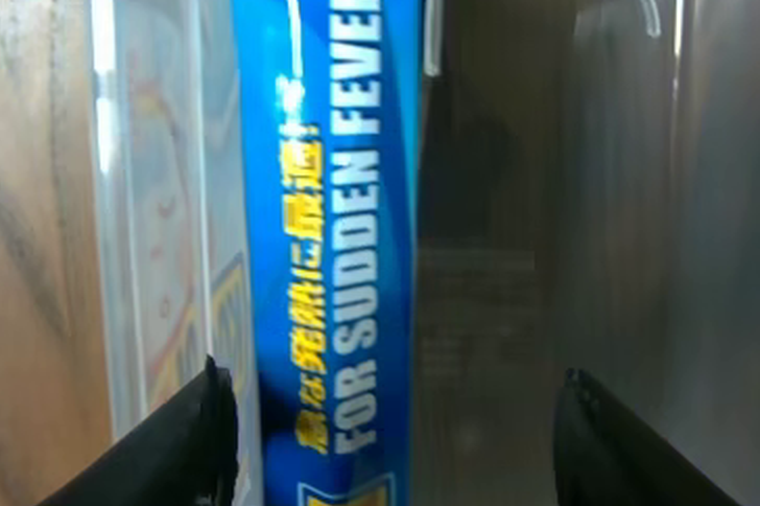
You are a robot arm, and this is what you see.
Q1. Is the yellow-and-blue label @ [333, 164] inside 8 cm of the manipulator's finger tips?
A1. yes

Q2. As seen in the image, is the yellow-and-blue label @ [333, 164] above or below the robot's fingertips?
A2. above

